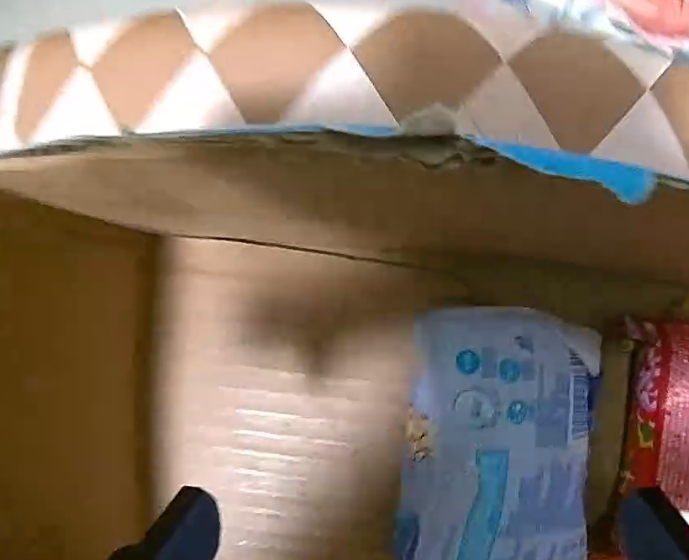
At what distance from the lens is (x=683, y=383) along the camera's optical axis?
0.16 metres

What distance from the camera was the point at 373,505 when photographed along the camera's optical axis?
0.653 ft

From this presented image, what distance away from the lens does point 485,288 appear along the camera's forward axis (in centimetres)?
19.6

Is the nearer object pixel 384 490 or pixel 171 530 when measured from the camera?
pixel 171 530

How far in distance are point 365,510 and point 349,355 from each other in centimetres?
6.6

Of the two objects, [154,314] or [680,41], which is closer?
[154,314]

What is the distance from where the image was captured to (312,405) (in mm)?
202

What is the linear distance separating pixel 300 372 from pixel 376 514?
67 mm

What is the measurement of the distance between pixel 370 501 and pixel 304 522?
0.100 ft

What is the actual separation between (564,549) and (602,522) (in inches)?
1.62

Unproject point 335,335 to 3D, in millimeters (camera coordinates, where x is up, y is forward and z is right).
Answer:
(-22, 202, -4)

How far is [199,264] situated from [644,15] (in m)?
0.74

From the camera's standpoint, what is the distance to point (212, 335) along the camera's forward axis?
0.20 metres

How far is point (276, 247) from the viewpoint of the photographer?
0.663 feet

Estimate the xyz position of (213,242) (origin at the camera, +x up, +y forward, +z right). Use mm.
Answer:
(16, 205, -53)

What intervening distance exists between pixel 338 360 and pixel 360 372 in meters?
0.01

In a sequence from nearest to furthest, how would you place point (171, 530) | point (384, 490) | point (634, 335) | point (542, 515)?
point (171, 530) → point (542, 515) → point (634, 335) → point (384, 490)

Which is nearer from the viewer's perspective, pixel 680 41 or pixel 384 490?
pixel 384 490

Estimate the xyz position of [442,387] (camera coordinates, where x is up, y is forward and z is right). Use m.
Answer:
(-0.035, 0.164, 0.032)

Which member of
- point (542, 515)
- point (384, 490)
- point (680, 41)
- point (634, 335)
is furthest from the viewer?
point (680, 41)

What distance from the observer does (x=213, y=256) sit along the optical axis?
0.673 feet

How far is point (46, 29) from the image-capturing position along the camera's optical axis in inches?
40.72

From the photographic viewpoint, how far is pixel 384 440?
199 mm
